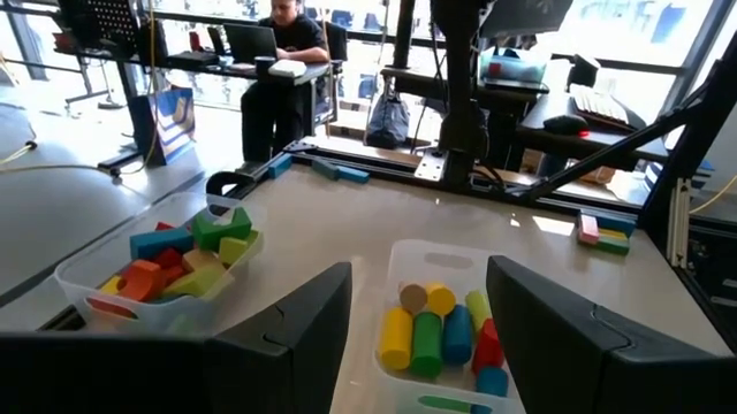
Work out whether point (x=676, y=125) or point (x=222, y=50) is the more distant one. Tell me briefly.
When point (x=676, y=125) and point (x=222, y=50) are compared by camera distance, the farther is point (x=222, y=50).
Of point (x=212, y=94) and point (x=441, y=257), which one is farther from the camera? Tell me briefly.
Of point (x=441, y=257) and point (x=212, y=94), the more distant from the viewpoint is point (x=212, y=94).
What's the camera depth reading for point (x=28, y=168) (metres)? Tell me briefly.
The distance from the camera to point (x=28, y=168) is 2.56 metres.
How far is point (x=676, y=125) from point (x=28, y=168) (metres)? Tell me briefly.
From point (x=676, y=125) to point (x=28, y=168) it is 3.49 metres.
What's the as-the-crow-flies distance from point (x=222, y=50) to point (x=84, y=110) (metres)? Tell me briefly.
As the crow flies, point (x=222, y=50) to point (x=84, y=110) is 2.17 metres.
